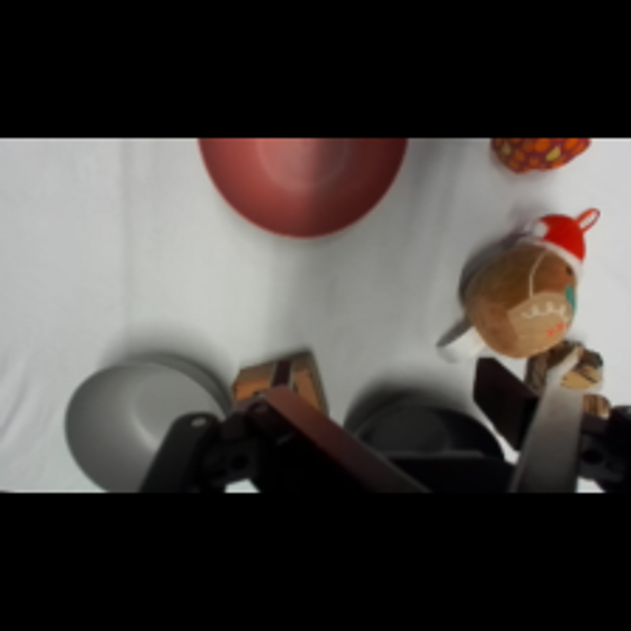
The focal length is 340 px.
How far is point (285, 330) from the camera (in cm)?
38.3
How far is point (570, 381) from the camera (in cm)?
34.6
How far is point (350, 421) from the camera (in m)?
0.41
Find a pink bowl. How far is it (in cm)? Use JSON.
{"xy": [288, 187], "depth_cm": 33.9}
